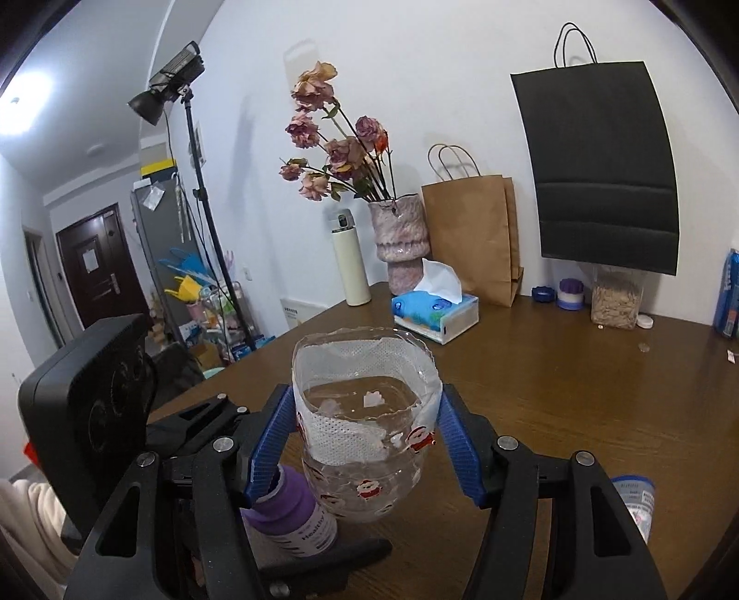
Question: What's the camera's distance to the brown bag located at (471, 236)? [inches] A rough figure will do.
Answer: 21 inches.

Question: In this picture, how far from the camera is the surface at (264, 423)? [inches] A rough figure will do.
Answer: 3 inches.

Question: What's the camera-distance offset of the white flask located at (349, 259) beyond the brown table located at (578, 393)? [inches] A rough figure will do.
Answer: 15 inches.

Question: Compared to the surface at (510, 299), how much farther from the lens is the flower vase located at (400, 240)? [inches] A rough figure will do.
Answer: 4 inches.

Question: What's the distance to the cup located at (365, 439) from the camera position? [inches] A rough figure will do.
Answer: 4 inches.

